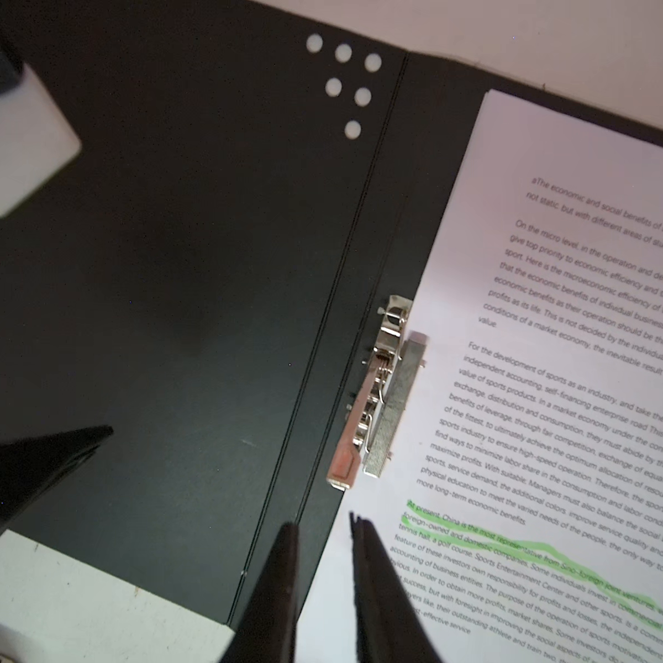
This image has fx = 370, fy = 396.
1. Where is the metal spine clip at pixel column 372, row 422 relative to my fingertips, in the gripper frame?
right: 2.9 cm / down: 4.0 cm / forward: 9.2 cm
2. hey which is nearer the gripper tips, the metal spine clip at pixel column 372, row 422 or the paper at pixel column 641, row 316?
metal spine clip
